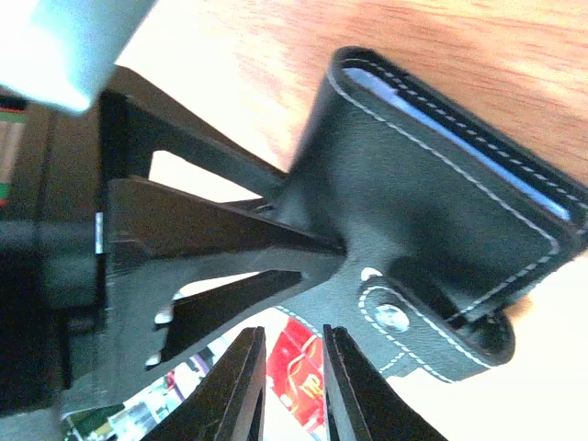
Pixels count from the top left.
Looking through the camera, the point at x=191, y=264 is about 72 millimeters away.
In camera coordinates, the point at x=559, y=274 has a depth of 89 millimeters.
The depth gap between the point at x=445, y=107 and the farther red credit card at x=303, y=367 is 126 millimeters.
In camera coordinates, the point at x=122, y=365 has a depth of 83 millimeters.
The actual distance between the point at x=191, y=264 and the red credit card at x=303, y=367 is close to 165 millimeters.
